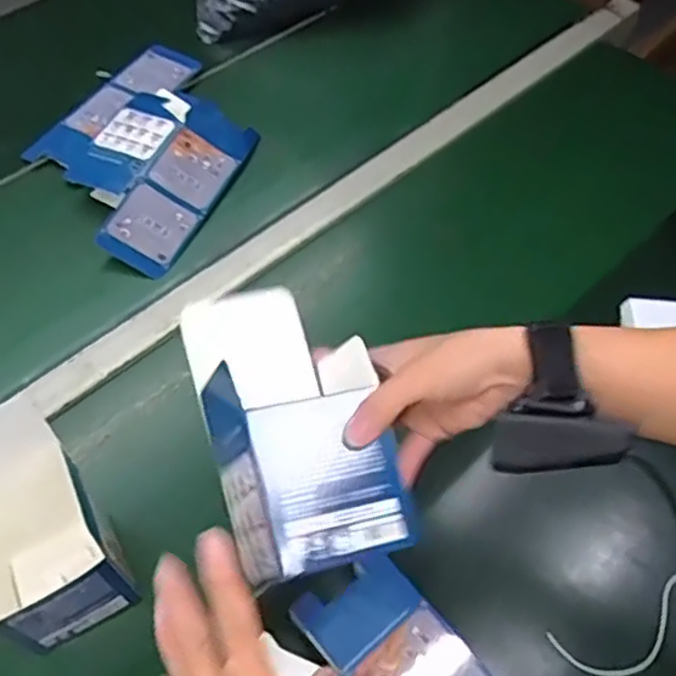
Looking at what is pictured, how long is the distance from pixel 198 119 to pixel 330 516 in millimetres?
570

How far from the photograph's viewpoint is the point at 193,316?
0.48 meters

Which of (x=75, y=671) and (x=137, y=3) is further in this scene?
(x=137, y=3)

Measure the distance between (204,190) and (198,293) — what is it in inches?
5.46

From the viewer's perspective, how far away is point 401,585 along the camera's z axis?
0.51 meters

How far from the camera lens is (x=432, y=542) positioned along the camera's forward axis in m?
0.70

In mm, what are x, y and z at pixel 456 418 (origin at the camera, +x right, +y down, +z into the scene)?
(73, 50, 435)

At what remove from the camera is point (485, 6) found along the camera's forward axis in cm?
107.3

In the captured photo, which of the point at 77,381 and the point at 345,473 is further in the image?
the point at 77,381

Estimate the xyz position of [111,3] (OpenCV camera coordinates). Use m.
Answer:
(-0.294, -0.435, 0.923)

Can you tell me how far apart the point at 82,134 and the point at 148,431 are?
0.37 metres

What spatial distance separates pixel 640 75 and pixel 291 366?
0.66m

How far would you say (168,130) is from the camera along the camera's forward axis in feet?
2.54

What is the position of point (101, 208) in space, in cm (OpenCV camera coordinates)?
(-25.6, -14.0, 77.0)

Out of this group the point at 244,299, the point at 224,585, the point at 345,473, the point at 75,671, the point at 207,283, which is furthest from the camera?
the point at 207,283

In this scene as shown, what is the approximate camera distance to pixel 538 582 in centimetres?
69.8

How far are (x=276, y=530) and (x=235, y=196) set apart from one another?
50.8 cm

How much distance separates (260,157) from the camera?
2.685 feet

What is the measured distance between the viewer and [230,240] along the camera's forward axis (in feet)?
2.53

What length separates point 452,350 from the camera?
1.351 ft

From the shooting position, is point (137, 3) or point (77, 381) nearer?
point (77, 381)

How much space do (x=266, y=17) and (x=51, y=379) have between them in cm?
54.9

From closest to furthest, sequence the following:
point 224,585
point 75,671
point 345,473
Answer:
point 224,585
point 345,473
point 75,671
